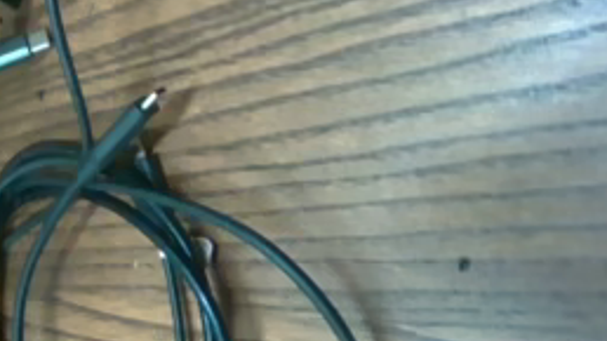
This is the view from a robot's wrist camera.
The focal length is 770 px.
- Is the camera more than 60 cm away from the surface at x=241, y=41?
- no
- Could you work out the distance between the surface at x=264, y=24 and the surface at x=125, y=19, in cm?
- about 5.2 cm
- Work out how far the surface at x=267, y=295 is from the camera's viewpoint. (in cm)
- about 23.9 cm
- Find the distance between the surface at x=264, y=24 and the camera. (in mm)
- about 230 mm
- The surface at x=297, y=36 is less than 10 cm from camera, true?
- no
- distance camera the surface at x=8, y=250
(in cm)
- about 28.7 cm
